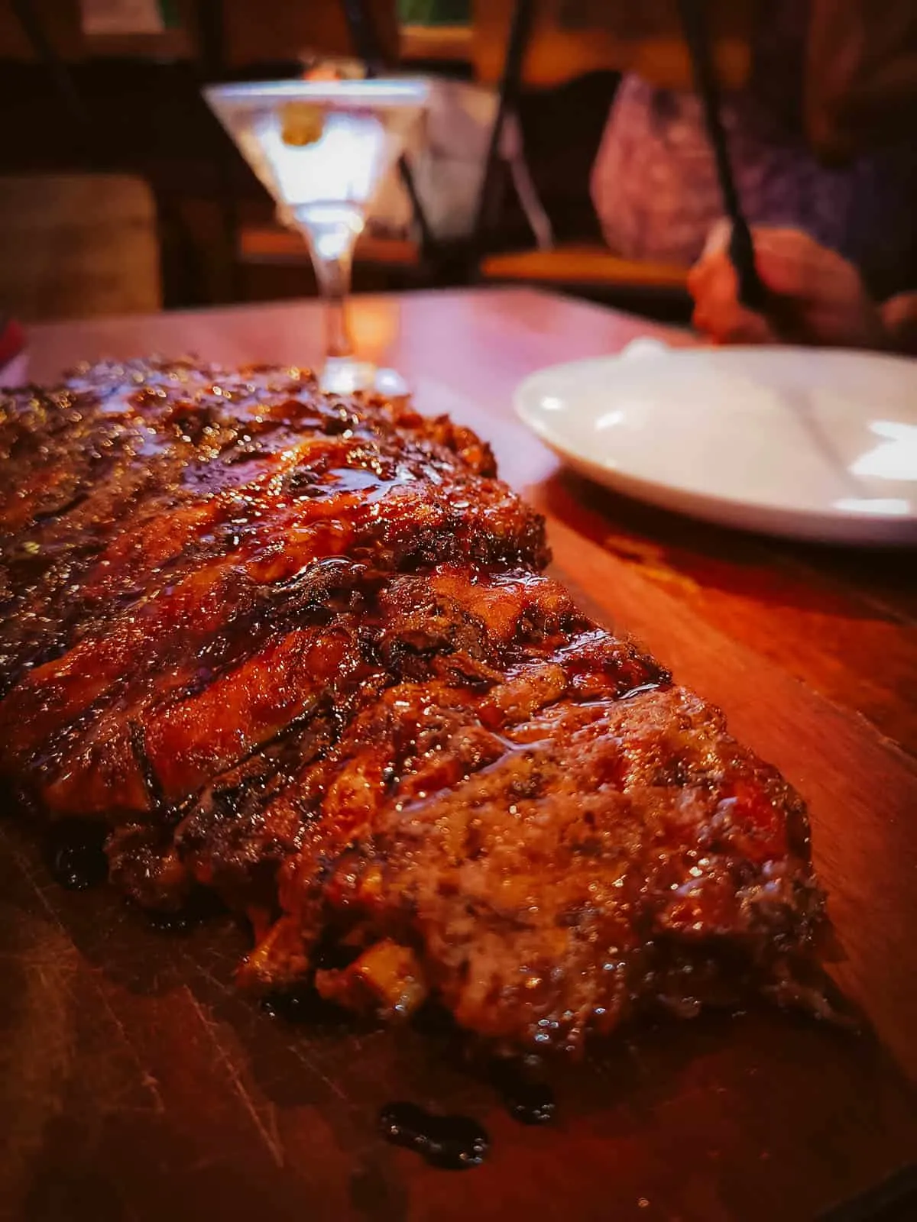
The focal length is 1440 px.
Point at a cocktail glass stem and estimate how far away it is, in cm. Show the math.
Location: (335, 290)
Endpoints: (325, 205), (348, 392)
Span in the image = √((348 − 325)² + (392 − 205)²) = 188 px
Real span ≈ 10.1 cm
Distance from the camera = focal length × real span / span in the image = 1440 × 10.1 / 188 = 77.4 cm
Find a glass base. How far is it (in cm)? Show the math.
Location: (360, 378)
Endpoints: (321, 373), (407, 386)
Span in the image = √((407 − 321)² + (386 − 373)²) = 87 px
Real span ≈ 4.4 cm
Distance from the camera = focal length × real span / span in the image = 1440 × 4.4 / 87 = 72.8 cm
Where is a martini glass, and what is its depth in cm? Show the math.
Location: (324, 181)
Endpoints: (309, 81), (358, 389)
Span in the image = √((358 − 309)² + (389 − 81)²) = 312 px
Real span ≈ 15.7 cm
Distance from the camera = focal length × real span / span in the image = 1440 × 15.7 / 312 = 72.5 cm
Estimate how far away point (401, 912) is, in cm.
38.6
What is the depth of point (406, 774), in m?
0.40
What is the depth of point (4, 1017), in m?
0.40
